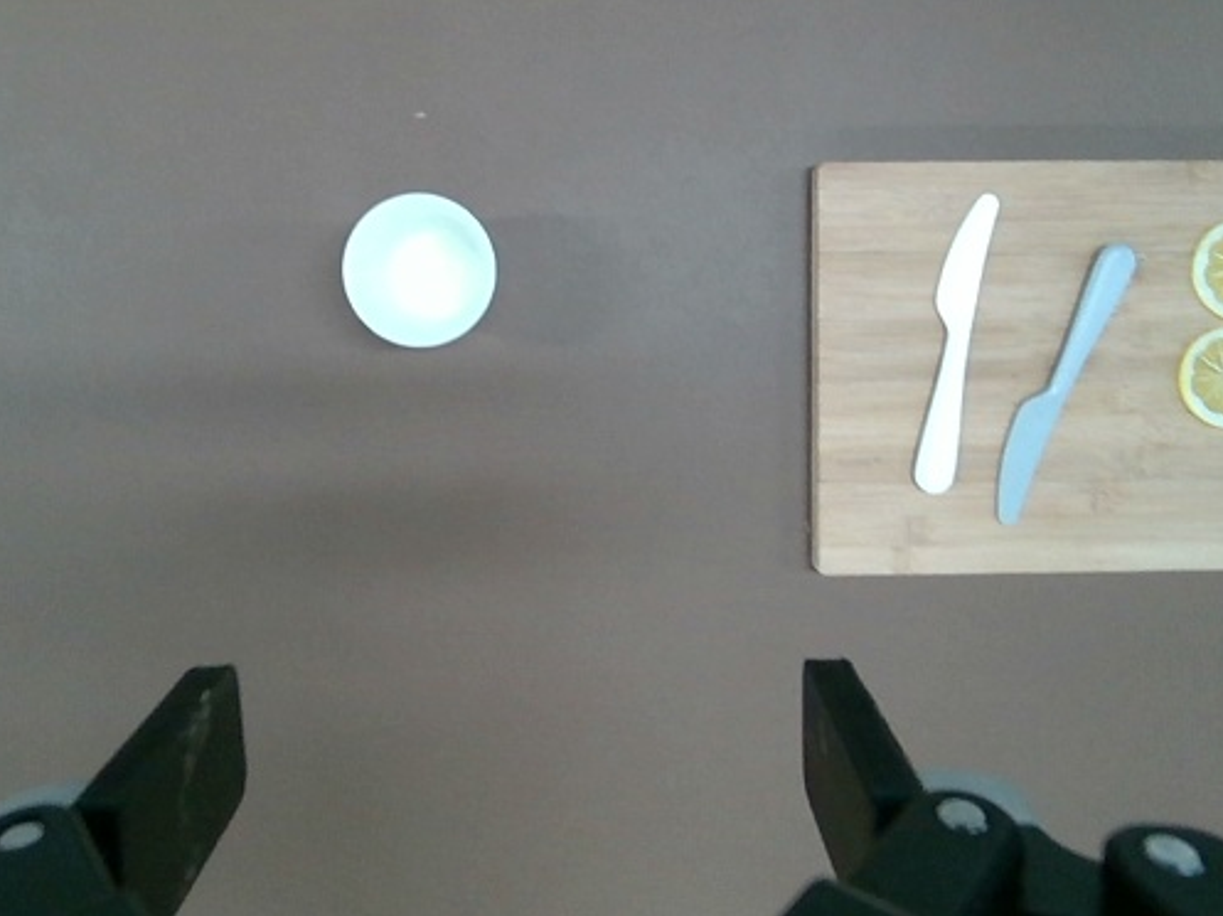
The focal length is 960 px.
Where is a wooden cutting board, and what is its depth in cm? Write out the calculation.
Position in the image: (1145, 488)
Edges: (1087, 162), (1089, 568)
Size in the image = √((1089 - 1087)² + (568 - 162)²) = 406 px
True size ≈ 23.5 cm
Distance = focal length × true size / size in the image = 960 × 23.5 / 406 = 55.6 cm
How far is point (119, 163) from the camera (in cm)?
55.3
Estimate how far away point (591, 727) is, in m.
0.564
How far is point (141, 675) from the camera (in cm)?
56.2
